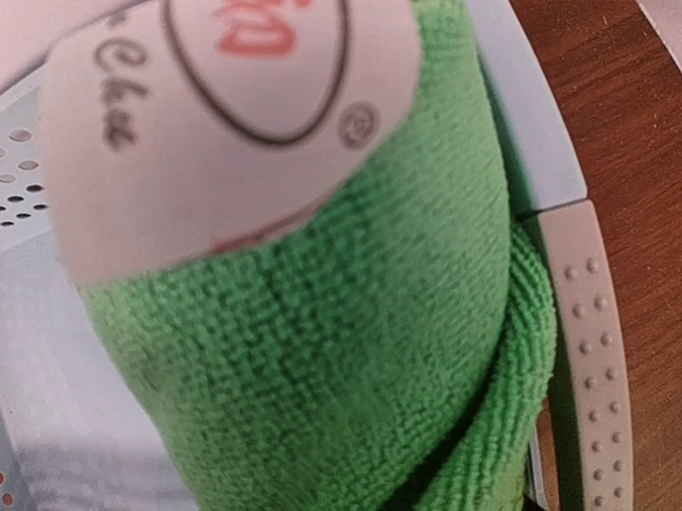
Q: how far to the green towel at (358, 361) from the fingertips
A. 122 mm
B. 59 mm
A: B
